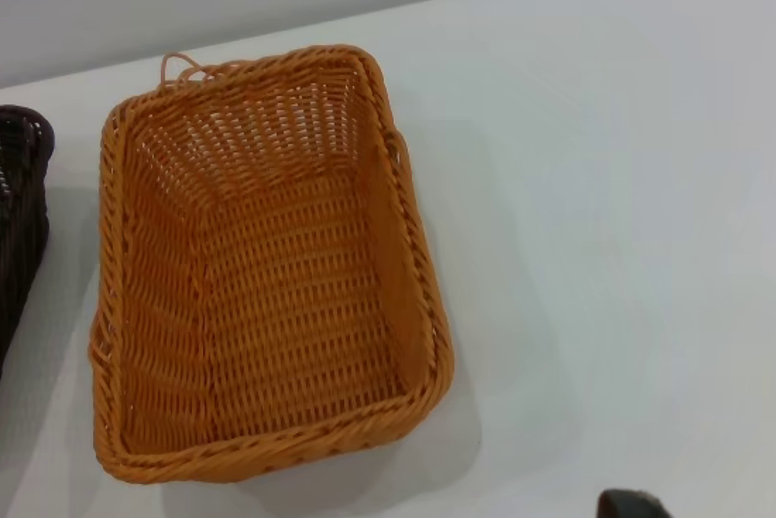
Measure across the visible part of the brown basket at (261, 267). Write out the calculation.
Actual span ≈ 19.7 cm
Opposite edges: (100, 274), (429, 255)
Span in pixels = sqrt((429 - 100)^2 + (274 - 255)^2) = 330 px
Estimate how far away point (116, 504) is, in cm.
52.8
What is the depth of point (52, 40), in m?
0.741
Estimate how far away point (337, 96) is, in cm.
59.8
